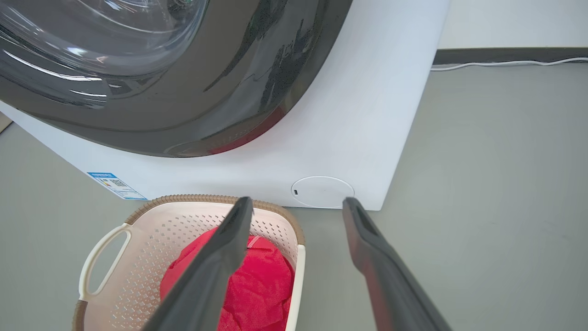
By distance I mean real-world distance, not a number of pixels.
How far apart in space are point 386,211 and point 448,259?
0.142 meters

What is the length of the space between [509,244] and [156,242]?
653 millimetres

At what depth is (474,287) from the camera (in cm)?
38.1

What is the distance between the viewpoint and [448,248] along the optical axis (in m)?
0.428

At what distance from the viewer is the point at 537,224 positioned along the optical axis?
1.394 feet

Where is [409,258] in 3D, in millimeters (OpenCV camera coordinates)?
(223, 143, 427)

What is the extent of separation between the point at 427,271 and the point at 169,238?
1.567 ft

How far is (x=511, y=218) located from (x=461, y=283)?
19.1 centimetres

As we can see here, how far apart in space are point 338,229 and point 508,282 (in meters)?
0.309

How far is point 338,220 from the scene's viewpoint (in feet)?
1.637

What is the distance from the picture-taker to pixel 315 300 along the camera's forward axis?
0.406 meters

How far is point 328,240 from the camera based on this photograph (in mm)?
473

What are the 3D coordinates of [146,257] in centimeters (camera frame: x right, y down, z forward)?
(-25.0, 12.6, 37.9)

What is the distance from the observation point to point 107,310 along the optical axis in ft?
1.029

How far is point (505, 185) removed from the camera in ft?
1.582

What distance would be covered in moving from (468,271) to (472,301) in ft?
0.172

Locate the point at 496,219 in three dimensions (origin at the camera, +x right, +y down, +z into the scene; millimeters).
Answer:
(416, 73, 446)

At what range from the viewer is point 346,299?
0.405 m
